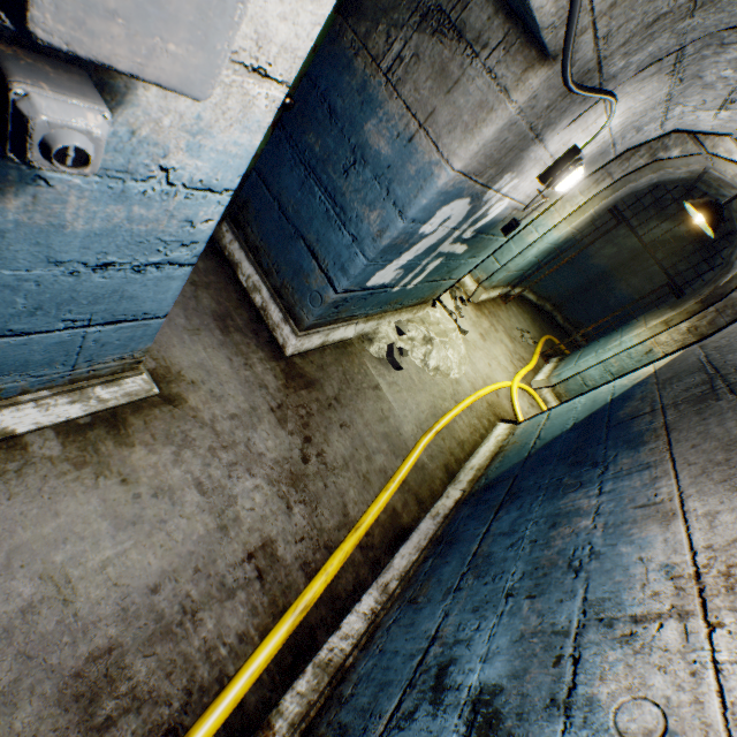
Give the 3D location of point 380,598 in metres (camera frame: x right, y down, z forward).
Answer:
(0.07, 1.29, 2.07)

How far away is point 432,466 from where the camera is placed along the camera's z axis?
313 centimetres

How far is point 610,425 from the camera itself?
2531 mm

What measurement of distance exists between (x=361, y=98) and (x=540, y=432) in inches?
115

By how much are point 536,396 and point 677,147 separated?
3269 millimetres

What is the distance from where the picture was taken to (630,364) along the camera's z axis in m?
4.96

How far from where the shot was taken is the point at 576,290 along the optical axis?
8.62 metres

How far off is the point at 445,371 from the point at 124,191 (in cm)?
349

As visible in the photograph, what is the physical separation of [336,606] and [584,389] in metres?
4.81

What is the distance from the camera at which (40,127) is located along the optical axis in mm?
590

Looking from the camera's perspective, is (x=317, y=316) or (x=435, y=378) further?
(x=435, y=378)

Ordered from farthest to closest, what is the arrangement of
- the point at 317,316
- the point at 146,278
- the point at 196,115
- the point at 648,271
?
1. the point at 648,271
2. the point at 317,316
3. the point at 146,278
4. the point at 196,115

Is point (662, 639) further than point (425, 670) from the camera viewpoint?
No

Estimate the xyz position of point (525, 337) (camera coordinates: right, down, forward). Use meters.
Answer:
(2.82, -0.55, 6.61)

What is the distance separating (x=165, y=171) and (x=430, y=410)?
9.73 feet

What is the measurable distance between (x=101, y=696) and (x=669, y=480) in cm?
235

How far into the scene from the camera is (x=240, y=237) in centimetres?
274

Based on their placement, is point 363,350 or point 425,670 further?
point 363,350

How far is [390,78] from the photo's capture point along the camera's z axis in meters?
1.85

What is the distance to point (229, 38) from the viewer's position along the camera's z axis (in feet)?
1.94

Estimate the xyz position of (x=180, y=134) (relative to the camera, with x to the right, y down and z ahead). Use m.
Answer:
(-0.44, -0.55, 0.87)

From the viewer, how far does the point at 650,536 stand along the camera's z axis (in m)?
1.35

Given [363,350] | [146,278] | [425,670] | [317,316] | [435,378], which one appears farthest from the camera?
[435,378]
